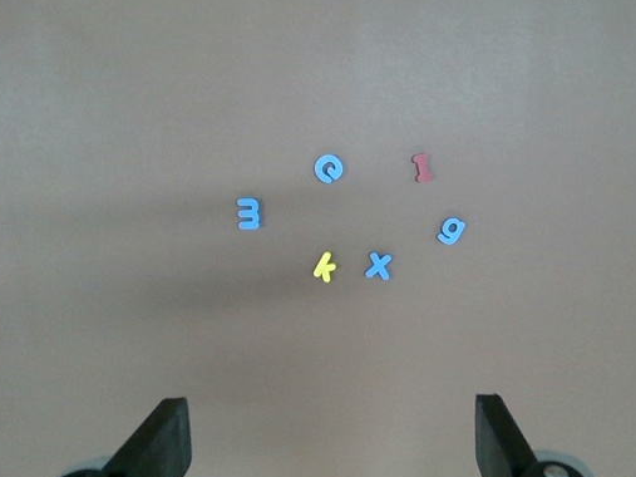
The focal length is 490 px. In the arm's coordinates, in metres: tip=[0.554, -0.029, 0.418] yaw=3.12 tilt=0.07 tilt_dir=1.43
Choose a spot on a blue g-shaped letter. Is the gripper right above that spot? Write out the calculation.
Blue g-shaped letter: at (328, 165)
Spot straight below the gripper: (355, 212)
Offset right in the picture ≈ -0.030 m
Offset up in the picture ≈ 0.057 m
Picture right, in the arm's axes = (cos(yaw), sin(yaw)) = (cos(3.12), sin(3.12)) = (-1.000, 0.022)
Picture up, in the arm's axes = (-sin(yaw), cos(yaw)) = (-0.022, -1.000)
Move = offset right × picture right + offset up × picture up = -0.030 × (-1.000, 0.022) + 0.057 × (-0.022, -1.000) = (0.029, -0.058) m
Goal = tip + move = (0.554, -0.029) + (0.029, -0.058) = (0.583, -0.087) m
Distance to move = √(0.029² + (-0.058)²) = 0.065 m
Lined up (within 0.02 m)? 0.065 ≥ 0.02, so no
